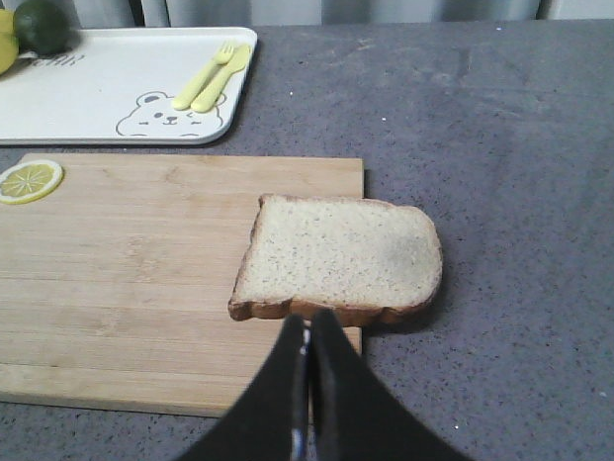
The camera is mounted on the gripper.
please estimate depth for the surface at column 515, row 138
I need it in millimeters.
Around 482 millimeters.
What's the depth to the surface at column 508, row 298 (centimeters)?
It's roughly 34.9 centimeters from the lens.
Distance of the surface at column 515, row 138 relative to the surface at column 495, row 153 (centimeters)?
About 3.5 centimeters.
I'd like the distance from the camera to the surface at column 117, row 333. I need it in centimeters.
Roughly 32.7 centimeters.
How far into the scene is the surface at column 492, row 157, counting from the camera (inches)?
About 18.2 inches from the camera.
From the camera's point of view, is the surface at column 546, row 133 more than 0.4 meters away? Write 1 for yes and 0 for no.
1
